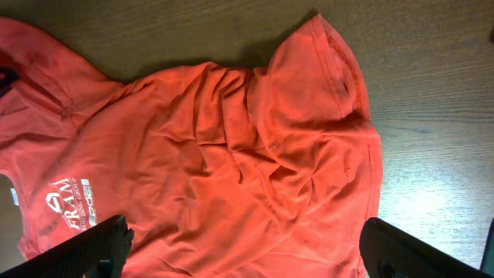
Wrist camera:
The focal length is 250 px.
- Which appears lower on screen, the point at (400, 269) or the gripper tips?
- The point at (400, 269)
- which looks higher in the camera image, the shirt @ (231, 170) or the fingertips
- The shirt @ (231, 170)
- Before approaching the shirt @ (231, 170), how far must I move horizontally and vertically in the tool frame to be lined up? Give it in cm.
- Left 1.9 cm, then down 10.0 cm
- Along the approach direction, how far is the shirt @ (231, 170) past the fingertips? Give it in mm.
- 204 mm
